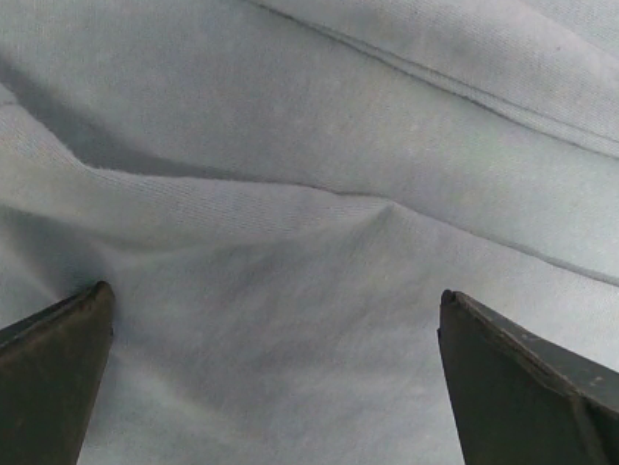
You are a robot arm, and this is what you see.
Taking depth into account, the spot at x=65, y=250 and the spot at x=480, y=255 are 0.123 meters apart.
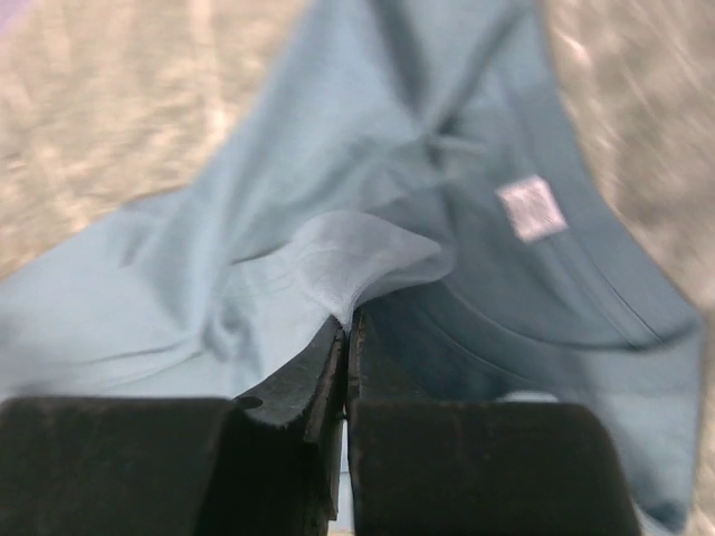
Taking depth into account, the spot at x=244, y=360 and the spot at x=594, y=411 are 0.224 meters apart.
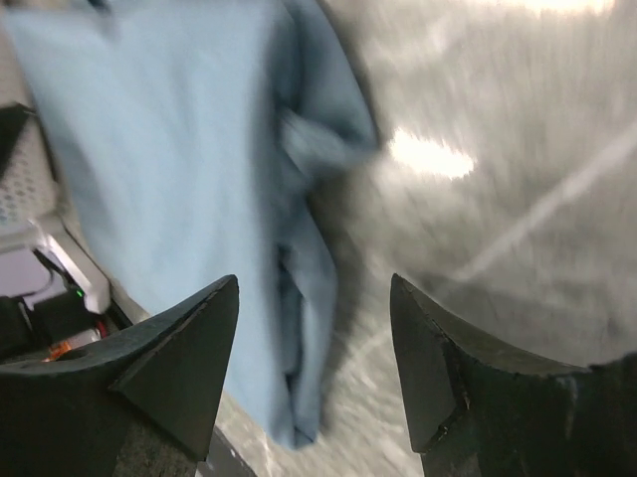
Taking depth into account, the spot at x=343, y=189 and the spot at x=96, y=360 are 0.113 meters apart.
